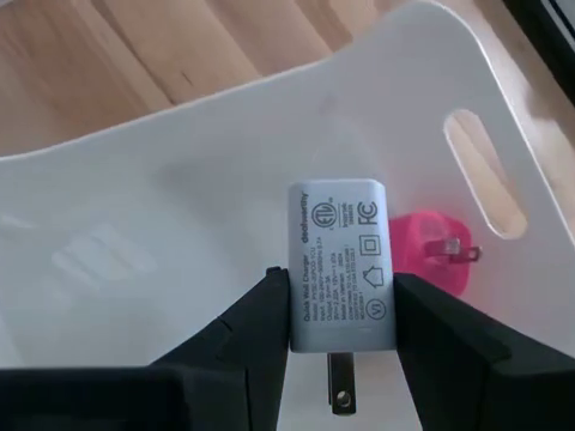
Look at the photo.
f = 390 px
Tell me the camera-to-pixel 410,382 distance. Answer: 8.8 cm
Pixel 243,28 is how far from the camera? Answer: 19.1 cm
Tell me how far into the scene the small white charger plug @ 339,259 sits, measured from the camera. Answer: 9.7 cm
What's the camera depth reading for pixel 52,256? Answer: 15.0 cm
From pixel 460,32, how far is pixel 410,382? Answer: 11.6 cm
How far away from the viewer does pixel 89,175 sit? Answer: 15.9 cm
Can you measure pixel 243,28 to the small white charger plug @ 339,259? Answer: 14.3 cm
